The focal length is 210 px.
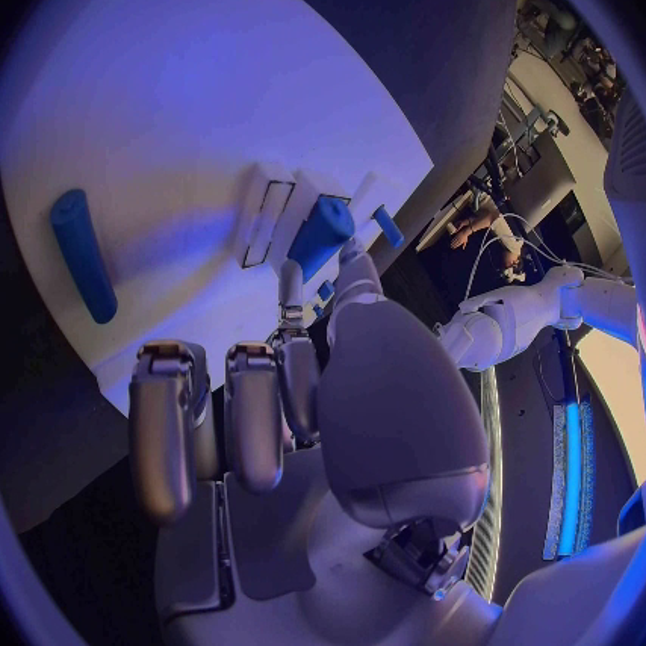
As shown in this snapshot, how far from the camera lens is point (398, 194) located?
0.824 ft

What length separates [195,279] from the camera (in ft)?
0.40

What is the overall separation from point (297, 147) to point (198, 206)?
0.196ft

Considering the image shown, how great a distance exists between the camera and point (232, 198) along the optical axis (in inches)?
3.84

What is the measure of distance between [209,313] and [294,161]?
122 mm

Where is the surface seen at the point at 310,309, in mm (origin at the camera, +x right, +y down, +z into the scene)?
(-23, -21, 390)

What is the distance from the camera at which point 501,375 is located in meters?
2.16

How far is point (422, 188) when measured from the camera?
0.30 metres

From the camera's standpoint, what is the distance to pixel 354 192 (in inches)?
6.86

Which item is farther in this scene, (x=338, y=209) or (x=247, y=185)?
(x=338, y=209)

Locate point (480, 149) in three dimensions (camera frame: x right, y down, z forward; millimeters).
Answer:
(389, -350, 345)

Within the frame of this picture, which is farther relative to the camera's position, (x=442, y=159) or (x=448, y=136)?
(x=442, y=159)

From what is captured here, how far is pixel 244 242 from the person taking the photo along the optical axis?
0.390ft

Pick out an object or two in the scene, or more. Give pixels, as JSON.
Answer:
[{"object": "board", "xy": [167, 133]}, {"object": "blue block", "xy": [319, 233]}, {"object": "blue cylinder", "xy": [83, 253]}]

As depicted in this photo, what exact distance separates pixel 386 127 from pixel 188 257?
163mm

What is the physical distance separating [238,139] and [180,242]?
0.173 feet

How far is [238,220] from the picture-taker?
11.2cm

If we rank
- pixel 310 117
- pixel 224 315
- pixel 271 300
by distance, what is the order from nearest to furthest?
1. pixel 310 117
2. pixel 224 315
3. pixel 271 300
